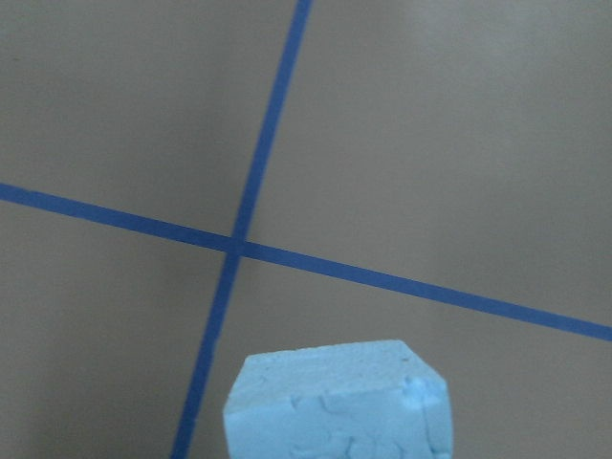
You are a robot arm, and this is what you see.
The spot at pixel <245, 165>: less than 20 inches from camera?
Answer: yep
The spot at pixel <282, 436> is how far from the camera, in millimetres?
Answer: about 92 millimetres
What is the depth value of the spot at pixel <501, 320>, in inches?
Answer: about 12.0 inches
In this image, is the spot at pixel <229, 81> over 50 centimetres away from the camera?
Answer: nope
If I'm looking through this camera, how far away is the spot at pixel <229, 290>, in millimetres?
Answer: about 285 millimetres
